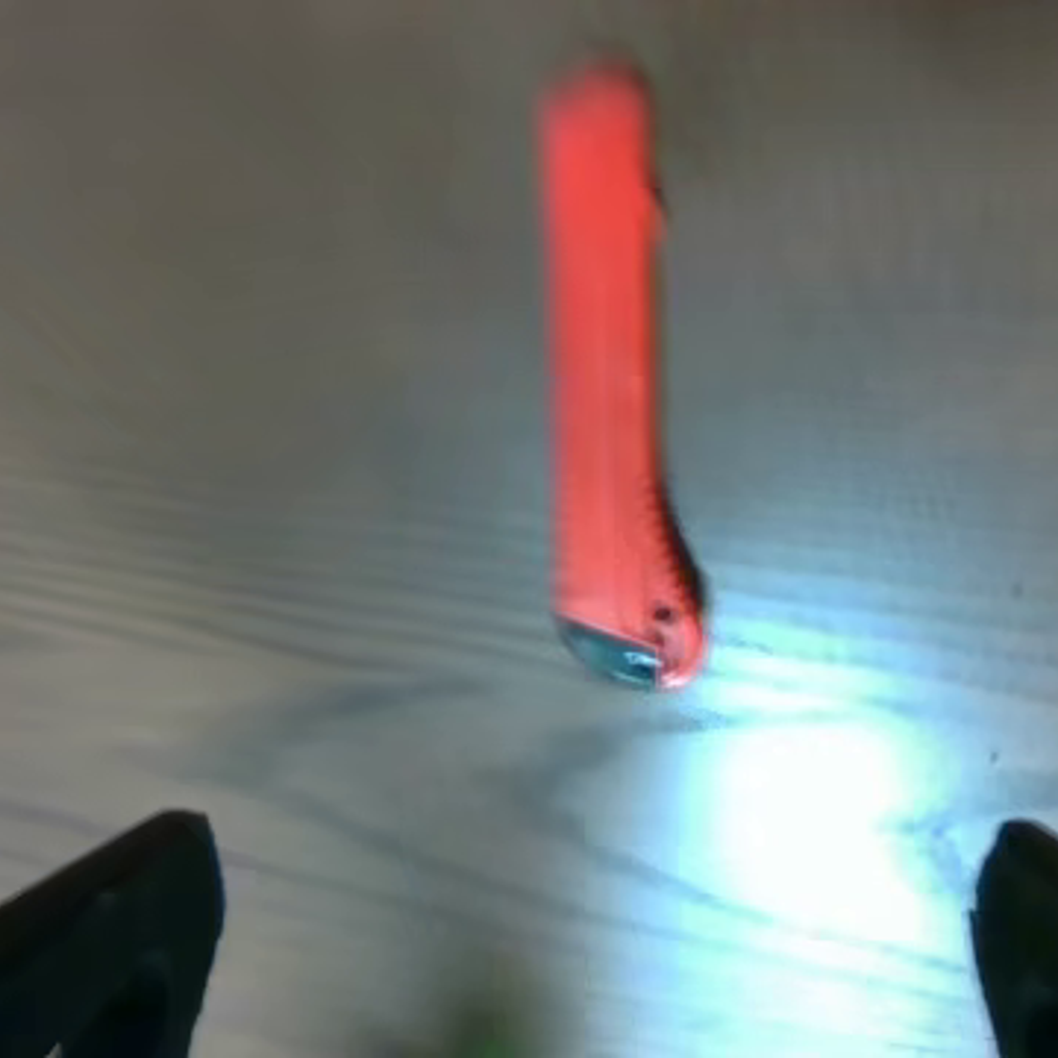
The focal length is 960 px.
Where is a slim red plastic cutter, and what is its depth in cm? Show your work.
Position in the image: (627, 589)
Opposite edges: (580, 76), (635, 682)
Apparent size = sqrt((635 - 580)**2 + (682 - 76)**2) = 608 px
Actual size ~ 14.7 cm
Depth = focal length * actual size / apparent size = 960 * 14.7 / 608 = 23.2 cm
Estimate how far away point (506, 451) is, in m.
0.251
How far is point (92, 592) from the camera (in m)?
0.290
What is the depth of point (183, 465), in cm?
27.0
